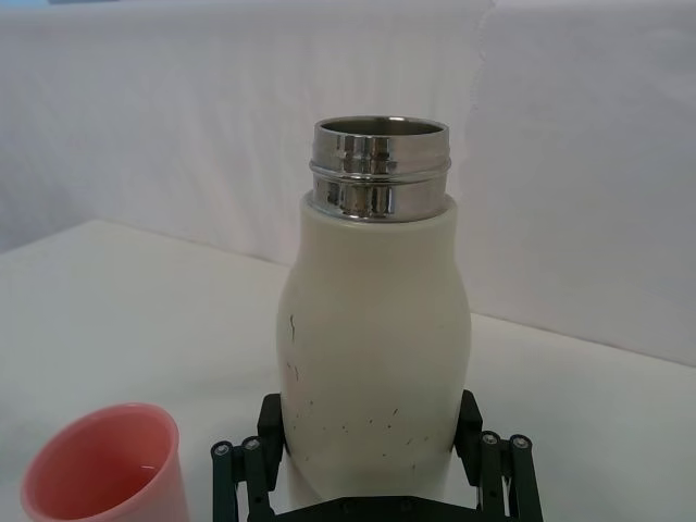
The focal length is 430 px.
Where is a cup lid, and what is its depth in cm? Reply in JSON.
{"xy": [104, 464], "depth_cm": 23.6}
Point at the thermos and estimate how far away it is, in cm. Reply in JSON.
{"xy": [373, 348], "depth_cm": 12.0}
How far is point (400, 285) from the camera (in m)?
0.117
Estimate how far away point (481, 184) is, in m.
0.388
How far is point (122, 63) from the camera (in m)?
0.514
